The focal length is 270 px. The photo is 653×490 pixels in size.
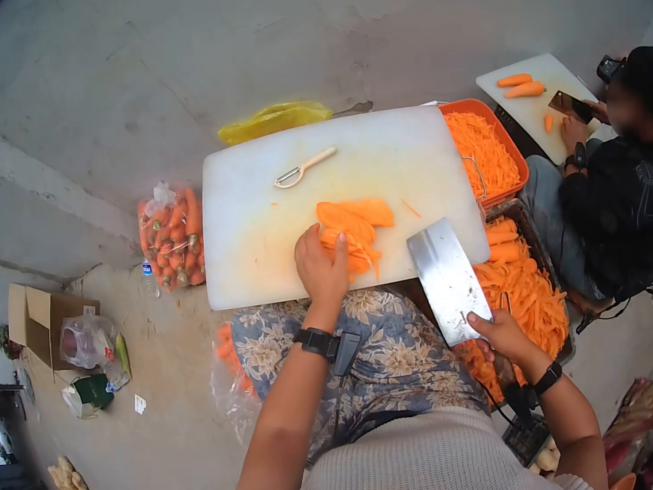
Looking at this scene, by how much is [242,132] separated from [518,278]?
2.865 ft

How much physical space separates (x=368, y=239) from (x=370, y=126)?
9.92 inches

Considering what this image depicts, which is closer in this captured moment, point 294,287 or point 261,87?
point 294,287

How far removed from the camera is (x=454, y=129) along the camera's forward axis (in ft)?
2.168

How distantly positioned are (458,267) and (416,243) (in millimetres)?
86

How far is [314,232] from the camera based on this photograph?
446 millimetres

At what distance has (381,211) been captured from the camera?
47.4 cm

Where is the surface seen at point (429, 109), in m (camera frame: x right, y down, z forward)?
(0.224, -0.300, 0.516)

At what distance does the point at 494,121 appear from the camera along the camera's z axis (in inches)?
24.25

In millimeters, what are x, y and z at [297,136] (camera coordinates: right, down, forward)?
(-62, -231, 548)

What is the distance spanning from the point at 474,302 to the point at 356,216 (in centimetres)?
24.8

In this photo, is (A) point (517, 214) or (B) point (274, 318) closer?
(B) point (274, 318)

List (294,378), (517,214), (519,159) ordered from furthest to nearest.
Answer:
1. (517,214)
2. (519,159)
3. (294,378)

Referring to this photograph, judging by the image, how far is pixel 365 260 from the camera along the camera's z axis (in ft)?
1.525

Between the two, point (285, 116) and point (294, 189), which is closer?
point (294, 189)

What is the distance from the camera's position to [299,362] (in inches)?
14.03

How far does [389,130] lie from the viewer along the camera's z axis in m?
0.529

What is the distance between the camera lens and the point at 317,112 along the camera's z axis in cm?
71.4

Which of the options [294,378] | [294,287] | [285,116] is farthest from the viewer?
[285,116]

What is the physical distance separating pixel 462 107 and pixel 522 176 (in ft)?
0.873

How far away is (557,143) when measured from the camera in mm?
518

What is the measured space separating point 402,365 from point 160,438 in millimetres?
1208

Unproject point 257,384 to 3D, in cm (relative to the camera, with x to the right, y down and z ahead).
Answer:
(-12.4, 24.6, 42.6)
